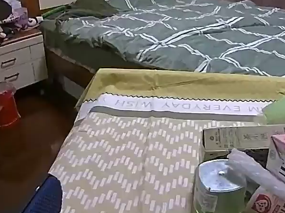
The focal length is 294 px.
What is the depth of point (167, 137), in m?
0.454
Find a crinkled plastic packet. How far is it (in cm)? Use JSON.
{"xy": [260, 172], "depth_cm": 26.6}
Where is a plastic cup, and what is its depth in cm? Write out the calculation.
Location: (218, 203)
Edges: (193, 197), (245, 197)
Size in pixels = 245 - 193 = 52 px
Real size ≈ 5.1 cm
Depth = focal length × real size / size in pixels = 294 × 5.1 / 52 = 28.8 cm
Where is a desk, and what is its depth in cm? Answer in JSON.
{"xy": [104, 165], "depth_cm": 39.0}
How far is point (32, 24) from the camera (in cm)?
197.5
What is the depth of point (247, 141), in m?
0.328
